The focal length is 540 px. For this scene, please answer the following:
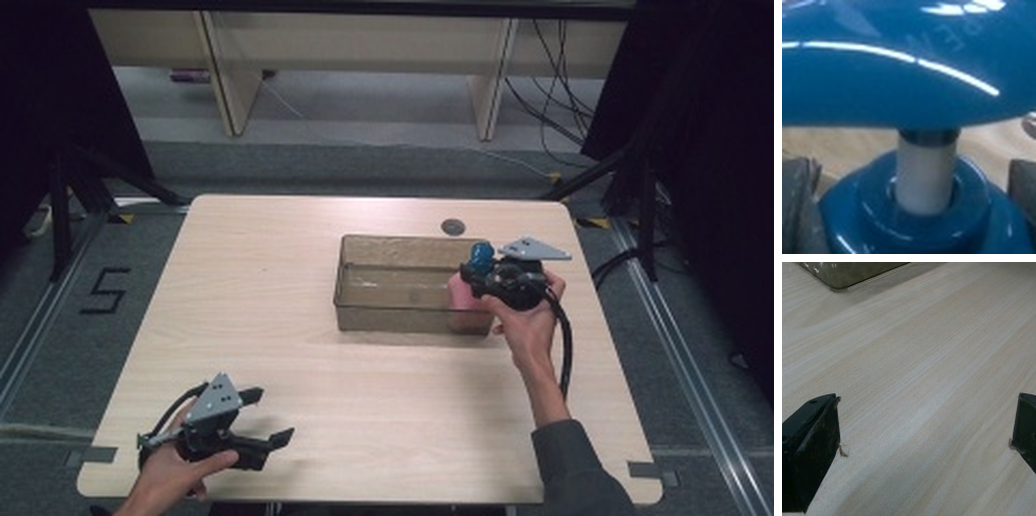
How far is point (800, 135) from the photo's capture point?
0.282 m

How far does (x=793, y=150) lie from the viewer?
0.941 ft

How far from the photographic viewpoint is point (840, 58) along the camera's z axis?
0.183 ft

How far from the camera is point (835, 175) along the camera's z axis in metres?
0.279

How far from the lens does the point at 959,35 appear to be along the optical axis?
57 millimetres

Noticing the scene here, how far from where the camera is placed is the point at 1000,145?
0.729 feet
